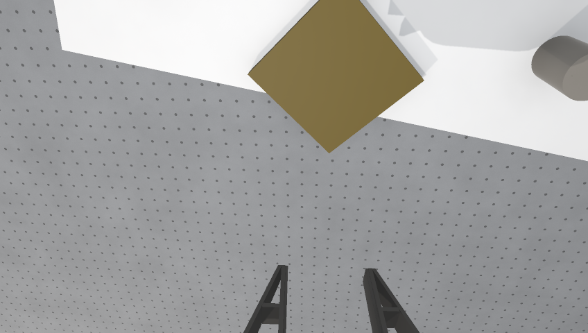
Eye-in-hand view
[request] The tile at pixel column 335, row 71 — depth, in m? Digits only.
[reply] 0.301
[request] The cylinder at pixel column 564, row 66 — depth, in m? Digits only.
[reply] 0.253
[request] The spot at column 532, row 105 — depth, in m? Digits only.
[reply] 0.312
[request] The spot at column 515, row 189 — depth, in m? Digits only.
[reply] 0.360
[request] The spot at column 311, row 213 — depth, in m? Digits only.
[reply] 0.399
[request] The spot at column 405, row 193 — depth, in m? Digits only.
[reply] 0.373
